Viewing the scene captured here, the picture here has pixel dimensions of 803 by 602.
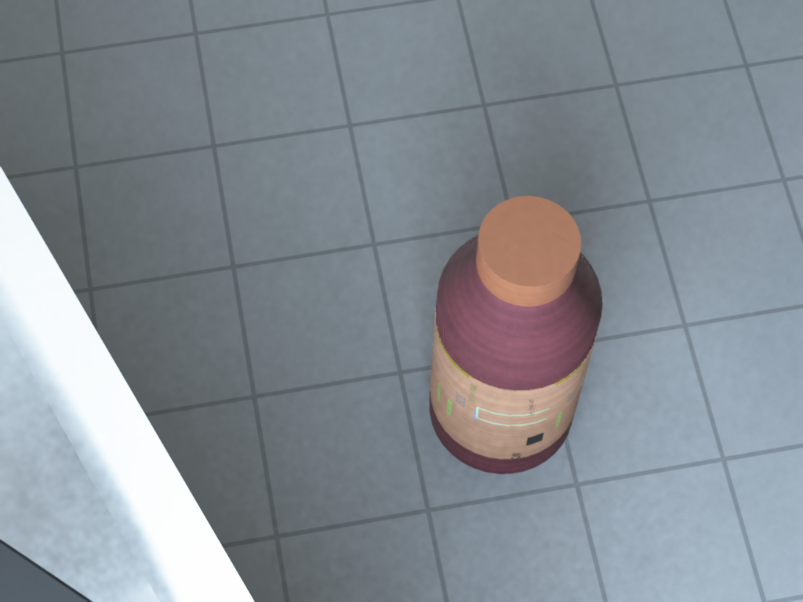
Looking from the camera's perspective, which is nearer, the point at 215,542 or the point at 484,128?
the point at 215,542

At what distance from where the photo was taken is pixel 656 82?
67.0 centimetres

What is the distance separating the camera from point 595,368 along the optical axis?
0.62 metres

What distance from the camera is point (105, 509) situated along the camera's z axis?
1.924 feet

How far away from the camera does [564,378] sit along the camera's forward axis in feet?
1.75

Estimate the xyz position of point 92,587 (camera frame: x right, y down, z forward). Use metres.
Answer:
(-0.104, 0.097, 0.574)

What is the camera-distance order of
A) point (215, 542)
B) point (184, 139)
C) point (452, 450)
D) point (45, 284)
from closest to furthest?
point (215, 542), point (45, 284), point (452, 450), point (184, 139)

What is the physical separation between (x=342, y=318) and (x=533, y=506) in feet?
0.32

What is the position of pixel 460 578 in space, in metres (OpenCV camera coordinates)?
(0.020, 0.095, 0.580)

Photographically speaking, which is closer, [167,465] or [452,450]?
[167,465]

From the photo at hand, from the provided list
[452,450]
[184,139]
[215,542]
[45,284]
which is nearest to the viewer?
[215,542]

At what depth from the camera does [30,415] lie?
1.973 ft

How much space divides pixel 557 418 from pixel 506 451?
0.02m

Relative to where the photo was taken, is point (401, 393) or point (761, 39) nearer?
point (401, 393)

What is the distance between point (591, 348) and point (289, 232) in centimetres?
14.9

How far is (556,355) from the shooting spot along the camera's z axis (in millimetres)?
517

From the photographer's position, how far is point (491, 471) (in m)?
0.60

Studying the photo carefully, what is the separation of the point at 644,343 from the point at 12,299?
9.74 inches

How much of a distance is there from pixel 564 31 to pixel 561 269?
21.3 centimetres

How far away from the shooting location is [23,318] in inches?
18.18

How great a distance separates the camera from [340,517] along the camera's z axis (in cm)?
58.9

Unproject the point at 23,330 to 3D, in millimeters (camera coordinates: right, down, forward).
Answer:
(-112, 9, 502)

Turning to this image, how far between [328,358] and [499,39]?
154 millimetres
